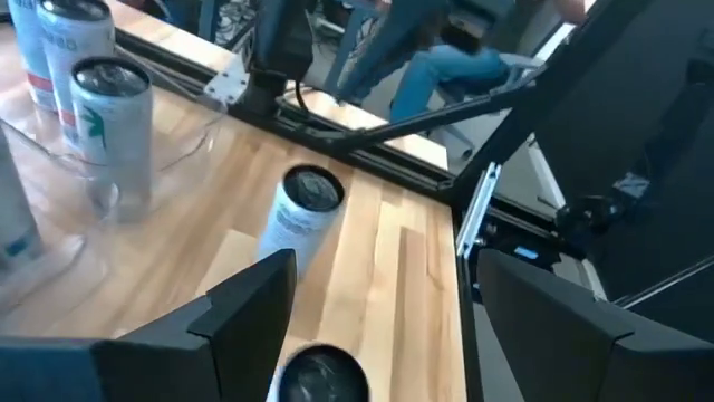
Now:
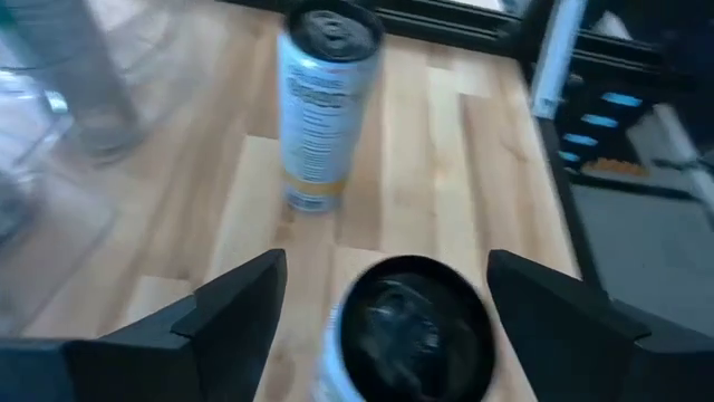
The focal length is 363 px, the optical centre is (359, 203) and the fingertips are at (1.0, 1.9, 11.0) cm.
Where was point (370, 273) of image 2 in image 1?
[306, 351]
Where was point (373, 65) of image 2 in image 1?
[335, 211]
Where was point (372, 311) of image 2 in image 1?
[301, 375]
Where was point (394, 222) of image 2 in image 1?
[330, 322]
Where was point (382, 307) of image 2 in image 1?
[307, 374]
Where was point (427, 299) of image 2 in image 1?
[335, 375]
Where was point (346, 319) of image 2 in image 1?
[284, 377]
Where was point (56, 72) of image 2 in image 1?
[117, 169]
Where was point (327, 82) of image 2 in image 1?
[302, 220]
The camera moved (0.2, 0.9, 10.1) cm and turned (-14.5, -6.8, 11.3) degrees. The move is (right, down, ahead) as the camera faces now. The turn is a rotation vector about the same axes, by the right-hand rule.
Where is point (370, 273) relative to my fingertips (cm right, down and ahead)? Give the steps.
Match in image 1: (306, 351)
Lens distortion: small, but the shift is too small to rely on once the turn is undone
Estimated depth ≈ 12.7 cm
Right of the camera = (x − centre x) × depth ÷ focal length = (370 − 359) × 12.7 ÷ 363 = 0.4 cm
Down from the camera = (y − centre y) × depth ÷ focal length = (273 − 203) × 12.7 ÷ 363 = 2.4 cm
From the fingertips = (right, down, depth) − fingertips = (0.4, 2.4, 12.7) − (1.0, 1.9, 11.0) = (-0.6, 0.5, 1.7) cm
Would the fingertips close on that exact spot? maybe
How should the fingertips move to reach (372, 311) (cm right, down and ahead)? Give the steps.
Match in image 1: (301, 375)
Lens distortion: small
Without the rotation = (301, 375) rotated by (14.5, 6.8, -11.3) degrees = (371, 275)
Parallax in y = 275 − 311 = -36 px
Pixels from centre = 275 − 203 = 72 px
Depth = (focal length × move down − pixels from centre × move ahead) ÷ parallax = (363 × 0.9 − 72 × 10.1) ÷ (-36) = (326.7 − 727.2) ÷ (-36) = -400.5 ÷ (-36) = 11.1 cm
Right of the camera = (x − centre x) × depth ÷ focal length = (372 − 359) × 11.1 ÷ 363 = 0.4 cm
Down from the camera = (y − centre y) × depth ÷ focal length = (311 − 203) × 11.1 ÷ 363 = 3.3 cm
From the fingertips = (right, down, depth) − fingertips = (0.4, 3.3, 11.1) − (1.0, 1.9, 11.0) = (-0.6, 1.4, 0.1) cm
Would the fingertips close on that exact spot? maybe
